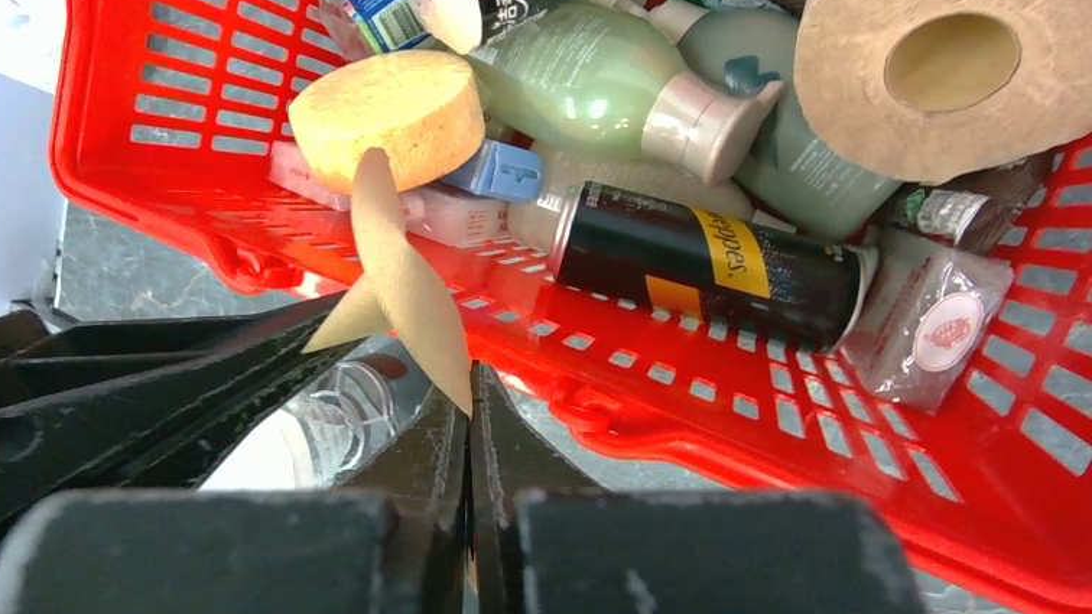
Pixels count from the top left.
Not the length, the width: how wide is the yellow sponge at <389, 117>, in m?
0.100 m.
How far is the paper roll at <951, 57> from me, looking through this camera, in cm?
23.8 cm.
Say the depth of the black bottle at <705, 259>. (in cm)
29.7 cm.
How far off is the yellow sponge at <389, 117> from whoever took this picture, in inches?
12.3 in.
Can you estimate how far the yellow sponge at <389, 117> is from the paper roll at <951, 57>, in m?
0.239 m.
